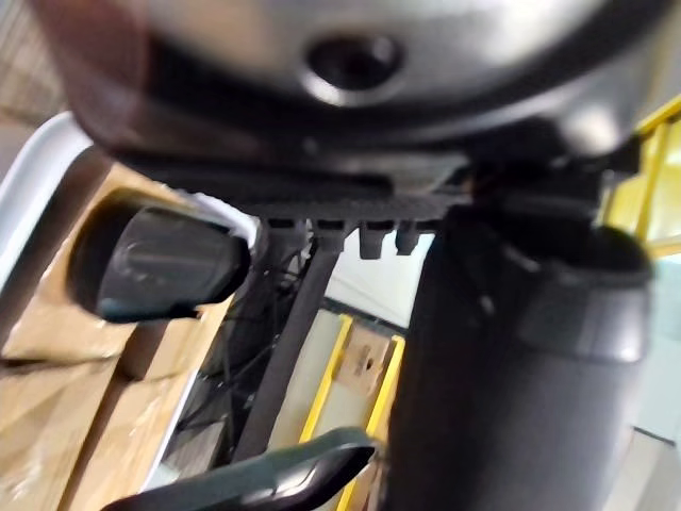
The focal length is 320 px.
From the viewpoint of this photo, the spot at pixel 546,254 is 2 in away.
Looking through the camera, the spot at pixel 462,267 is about 2 in away.
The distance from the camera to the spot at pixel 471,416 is 2 in.
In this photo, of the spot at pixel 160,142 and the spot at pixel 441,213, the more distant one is the spot at pixel 441,213.
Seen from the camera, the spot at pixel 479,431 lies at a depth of 2 in.
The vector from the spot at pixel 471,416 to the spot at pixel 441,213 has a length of 2 in.
